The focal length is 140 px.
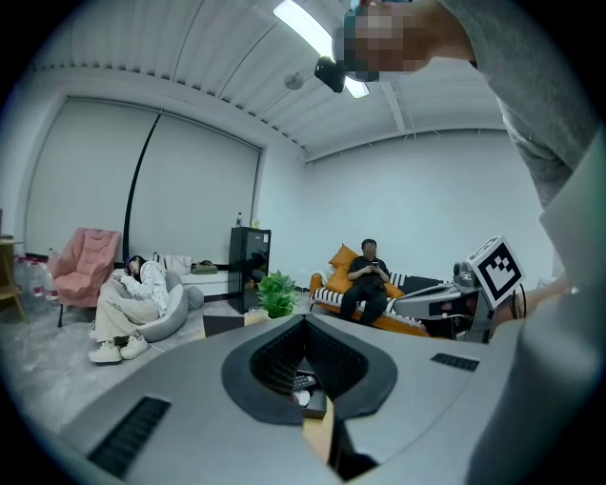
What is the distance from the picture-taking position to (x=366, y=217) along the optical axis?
6.941ft

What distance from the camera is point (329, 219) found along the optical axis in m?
2.552

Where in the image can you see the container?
(306, 384)

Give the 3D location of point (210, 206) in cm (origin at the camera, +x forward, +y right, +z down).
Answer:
(182.2, -132.2, -52.2)

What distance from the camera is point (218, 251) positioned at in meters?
1.937

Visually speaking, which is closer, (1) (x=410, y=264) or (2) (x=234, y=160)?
(1) (x=410, y=264)

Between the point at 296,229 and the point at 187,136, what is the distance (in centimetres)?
240.0

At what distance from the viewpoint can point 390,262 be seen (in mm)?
1832

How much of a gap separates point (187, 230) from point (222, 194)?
721 mm

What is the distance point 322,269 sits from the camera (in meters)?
2.554

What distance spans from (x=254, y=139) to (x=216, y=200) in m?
1.234

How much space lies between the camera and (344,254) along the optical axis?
6.590ft

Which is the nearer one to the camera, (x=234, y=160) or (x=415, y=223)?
(x=415, y=223)

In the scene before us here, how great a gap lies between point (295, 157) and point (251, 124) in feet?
3.617

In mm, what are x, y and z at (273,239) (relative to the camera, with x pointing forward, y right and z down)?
(2451, -500, -50)

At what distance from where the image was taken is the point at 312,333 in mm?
95

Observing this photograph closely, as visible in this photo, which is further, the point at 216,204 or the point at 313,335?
the point at 216,204

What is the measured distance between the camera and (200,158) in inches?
64.59
